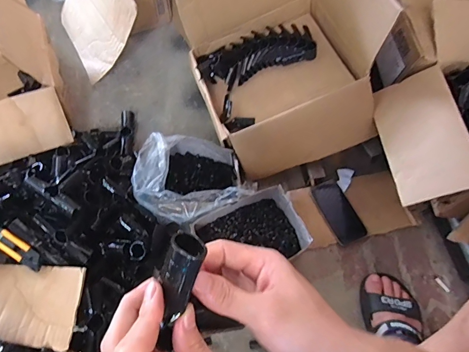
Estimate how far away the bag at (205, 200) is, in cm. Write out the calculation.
Edge pixels: (132, 192), (253, 192)
Actual size ≈ 26.4 cm
Size in the image = 253 - 132 = 121 px
Focal length ≈ 350 px
Distance = focal length × actual size / size in the image = 350 × 26.4 / 121 = 76.4 cm
